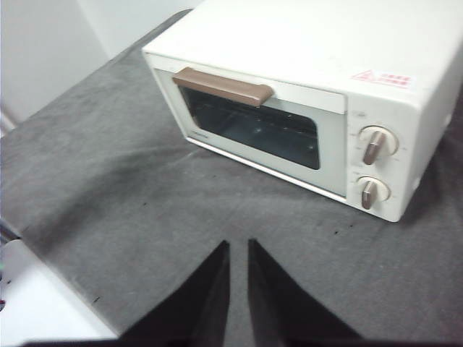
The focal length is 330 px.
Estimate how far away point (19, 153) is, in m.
0.711
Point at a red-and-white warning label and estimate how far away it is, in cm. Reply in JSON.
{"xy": [373, 76], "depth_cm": 29.8}
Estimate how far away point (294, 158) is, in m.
0.432
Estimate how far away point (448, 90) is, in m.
0.338
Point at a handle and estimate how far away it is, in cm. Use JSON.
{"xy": [251, 94], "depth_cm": 34.7}
